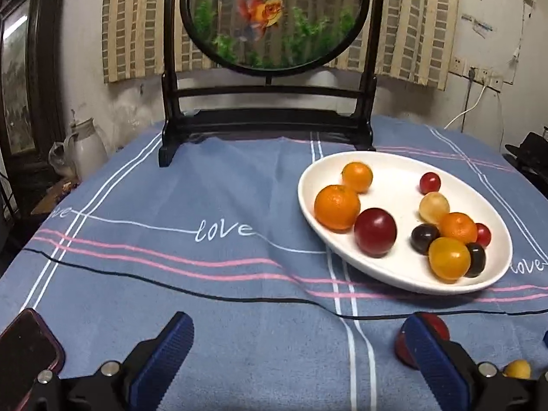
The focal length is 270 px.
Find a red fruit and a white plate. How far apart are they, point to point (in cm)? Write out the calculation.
Red fruit: at (376, 227), depth ≈ 22.1 cm
White plate: at (395, 192), depth ≈ 33.0 cm
Offset across the image ≈ 7.9 cm
Depth offset = 33.0 − 22.1 = 10.9 cm
Total distance = √(offset across the image² + depth offset²) = √(7.9² + 10.9²) = 13.5 cm
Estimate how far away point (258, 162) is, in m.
0.367
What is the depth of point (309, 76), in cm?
92.4
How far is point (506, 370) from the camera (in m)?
0.144
